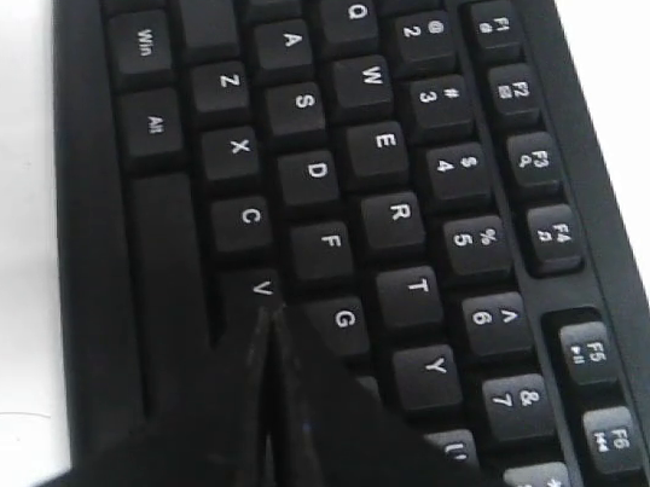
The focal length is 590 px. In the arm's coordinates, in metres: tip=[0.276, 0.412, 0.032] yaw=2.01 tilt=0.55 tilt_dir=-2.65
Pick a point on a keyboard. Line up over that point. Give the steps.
Keyboard: at (344, 134)
Spot straight below the gripper: (269, 372)
Error right in the image ≈ 0.020 m
Error up in the image ≈ 0.060 m
Image right, in the arm's axes = (cos(yaw), sin(yaw)) = (cos(2.01), sin(2.01)) = (-0.425, 0.905)
Image up, in the arm's axes = (-sin(yaw), cos(yaw)) = (-0.905, -0.425)
Move = error right × image right + error up × image up = 0.020 × (-0.425, 0.905) + 0.060 × (-0.905, -0.425) = (-0.063, -0.007) m
New position = tip + move = (0.276, 0.412) + (-0.063, -0.007) = (0.213, 0.405) m
Distance to move = √((-0.063)² + (-0.007)²) = 0.063 m
Lined up before the move (within 0.02 m)? 0.063 ≥ 0.02, so no
